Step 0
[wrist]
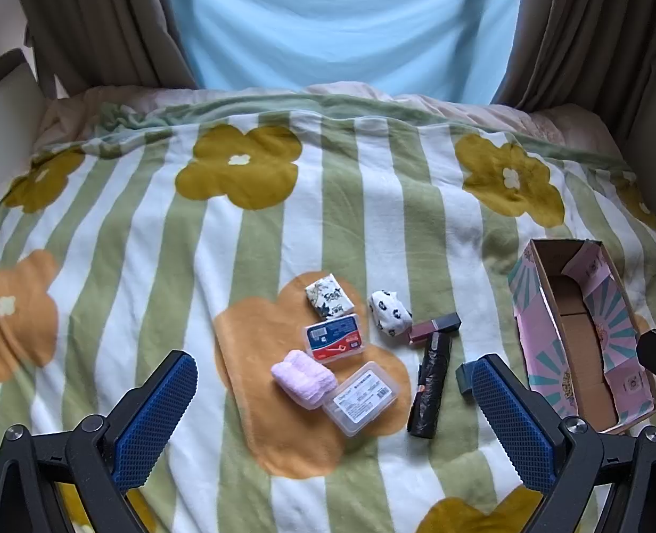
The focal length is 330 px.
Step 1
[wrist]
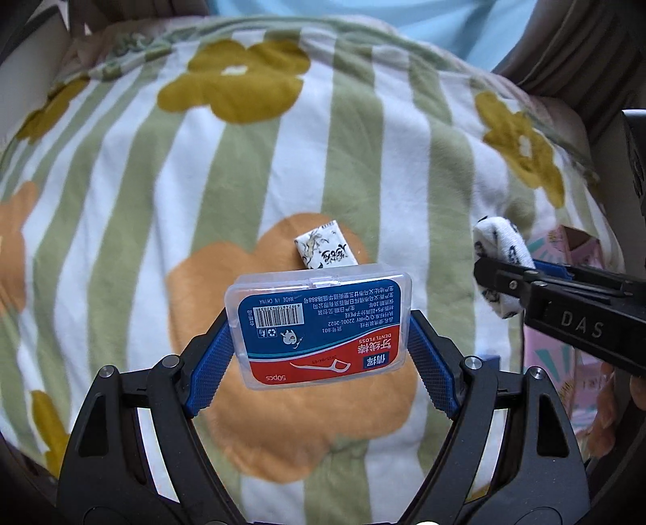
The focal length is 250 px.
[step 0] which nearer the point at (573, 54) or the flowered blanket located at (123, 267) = the flowered blanket located at (123, 267)
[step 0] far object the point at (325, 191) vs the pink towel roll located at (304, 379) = the point at (325, 191)
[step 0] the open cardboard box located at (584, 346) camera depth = 419 mm
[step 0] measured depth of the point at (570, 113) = 798 mm
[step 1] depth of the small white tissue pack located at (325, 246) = 246 mm
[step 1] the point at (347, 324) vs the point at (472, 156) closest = the point at (347, 324)
